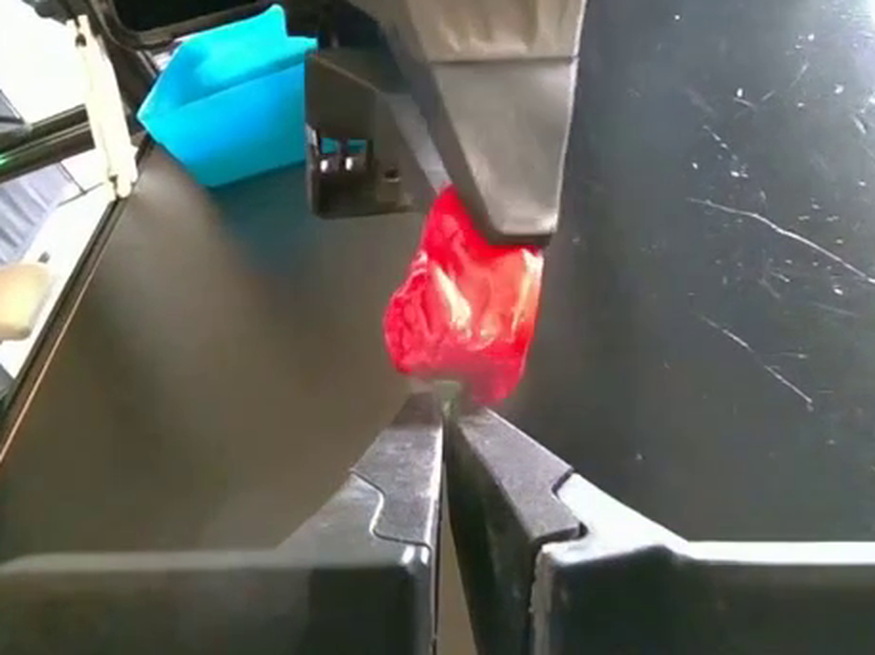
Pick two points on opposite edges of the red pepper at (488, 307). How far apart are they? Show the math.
Actual size ≈ 2.2 cm
Opposite edges: (409, 272), (533, 327)
Size in pixels = √((533 - 409)² + (327 - 272)²) = 136 px
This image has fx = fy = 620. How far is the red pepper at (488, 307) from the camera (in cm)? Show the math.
Depth = focal length × actual size / size in pixels = 620 × 2.2 / 136 = 10.0 cm
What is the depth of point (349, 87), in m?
0.15
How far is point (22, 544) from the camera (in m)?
0.29
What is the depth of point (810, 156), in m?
0.28
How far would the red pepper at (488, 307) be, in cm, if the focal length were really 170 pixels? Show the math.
Depth = focal length × actual size / size in pixels = 170 × 2.2 / 136 = 2.8 cm
